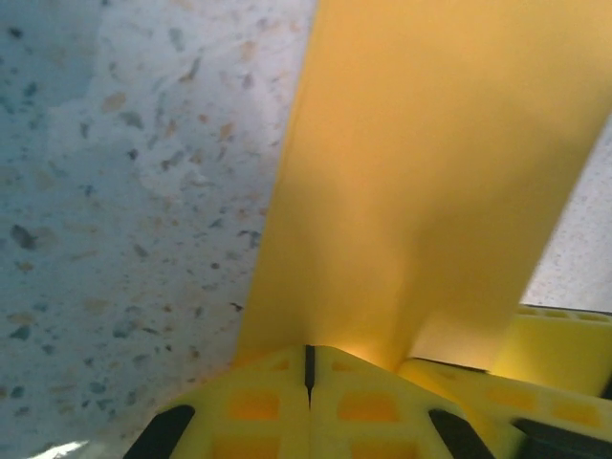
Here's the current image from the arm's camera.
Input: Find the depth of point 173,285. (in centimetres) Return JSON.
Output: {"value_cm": 6.6}
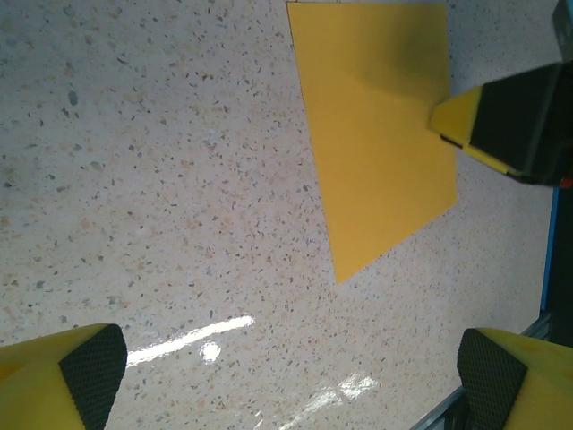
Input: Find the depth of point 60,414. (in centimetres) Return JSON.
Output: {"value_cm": 7.0}
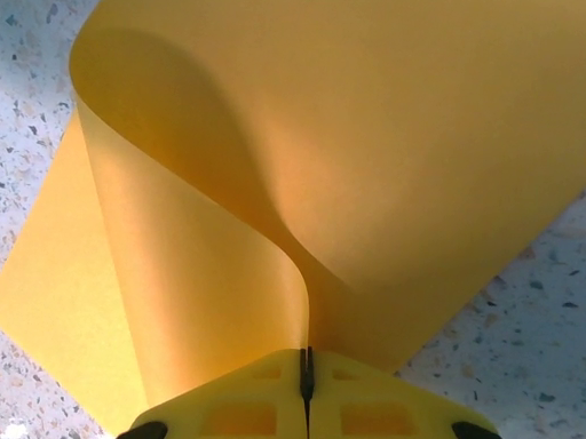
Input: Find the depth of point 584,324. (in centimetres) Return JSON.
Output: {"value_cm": 7.8}
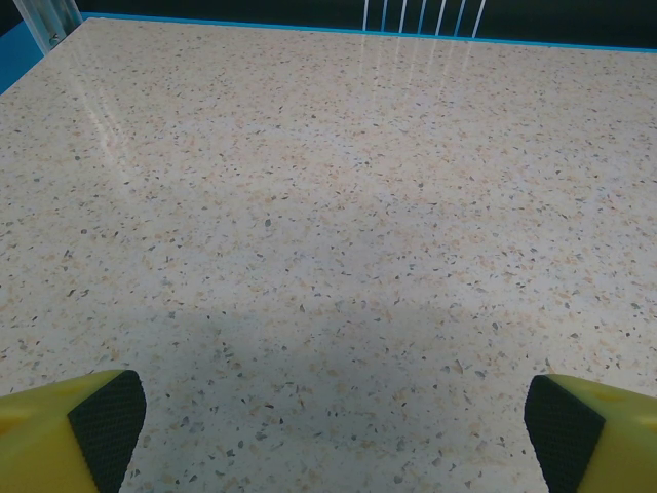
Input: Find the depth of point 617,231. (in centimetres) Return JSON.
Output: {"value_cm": 22.6}
